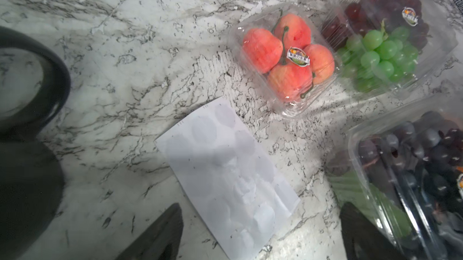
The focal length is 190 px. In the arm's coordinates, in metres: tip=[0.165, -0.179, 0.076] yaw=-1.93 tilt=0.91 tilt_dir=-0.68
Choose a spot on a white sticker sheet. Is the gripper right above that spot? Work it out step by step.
White sticker sheet: pixel (226, 175)
Spot straight below the gripper: (226, 201)
Error right in the picture ≈ -0.002 m
Error up in the picture ≈ 0.019 m
Picture right, in the arm's axes = (cos(yaw), sin(yaw)) = (cos(-1.93), sin(-1.93)) = (-0.352, -0.936)
Picture up, in the arm's axes = (-sin(yaw), cos(yaw)) = (0.936, -0.352)
Move = error right × picture right + error up × picture up = -0.002 × (-0.352, -0.936) + 0.019 × (0.936, -0.352) = (0.018, -0.005) m
Target = tip + move = (0.165, -0.179) + (0.018, -0.005) = (0.183, -0.184) m
Distance to move = √(0.018² + (-0.005)²) = 0.019 m
Lined up (within 0.02 m)? 0.019 < 0.02, so yes
